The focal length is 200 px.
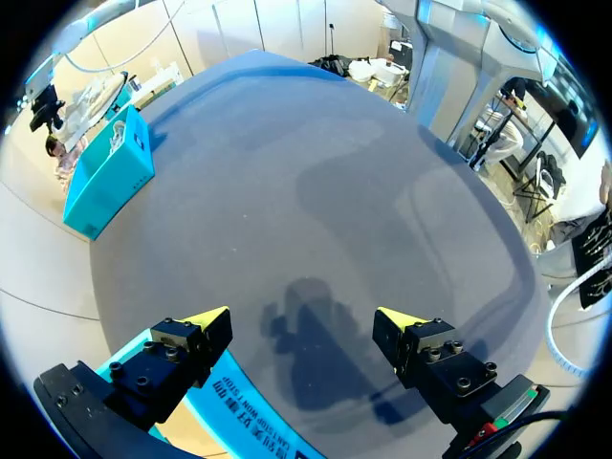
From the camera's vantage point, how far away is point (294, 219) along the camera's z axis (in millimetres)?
331

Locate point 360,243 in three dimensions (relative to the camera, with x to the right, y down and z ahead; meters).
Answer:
(0.089, 0.014, 0.308)

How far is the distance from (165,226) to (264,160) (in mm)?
246

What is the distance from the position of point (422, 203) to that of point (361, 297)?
209 mm

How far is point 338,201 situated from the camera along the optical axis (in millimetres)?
338

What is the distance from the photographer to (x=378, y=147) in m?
0.380

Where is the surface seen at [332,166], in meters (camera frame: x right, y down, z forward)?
(0.053, -0.127, 0.366)

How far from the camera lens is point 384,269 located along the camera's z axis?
291 mm

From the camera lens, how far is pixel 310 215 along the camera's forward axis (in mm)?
331

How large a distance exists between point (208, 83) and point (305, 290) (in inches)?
33.43

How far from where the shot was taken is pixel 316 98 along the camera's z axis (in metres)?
0.464

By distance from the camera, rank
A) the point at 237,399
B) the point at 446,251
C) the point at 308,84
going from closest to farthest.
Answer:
the point at 237,399 → the point at 446,251 → the point at 308,84

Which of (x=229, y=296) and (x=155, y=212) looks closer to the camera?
(x=229, y=296)

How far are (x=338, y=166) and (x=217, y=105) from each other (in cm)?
44.9

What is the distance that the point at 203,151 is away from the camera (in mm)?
414

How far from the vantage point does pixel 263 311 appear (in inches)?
10.98

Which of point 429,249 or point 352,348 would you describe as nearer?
point 352,348

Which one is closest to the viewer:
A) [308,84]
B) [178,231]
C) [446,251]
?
[446,251]

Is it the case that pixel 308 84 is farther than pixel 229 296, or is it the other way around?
pixel 308 84

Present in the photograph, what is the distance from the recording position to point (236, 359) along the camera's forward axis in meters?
0.252

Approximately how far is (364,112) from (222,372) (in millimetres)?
622

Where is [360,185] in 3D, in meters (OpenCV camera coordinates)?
(0.100, -0.087, 0.347)

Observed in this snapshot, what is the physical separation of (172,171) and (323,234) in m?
0.392
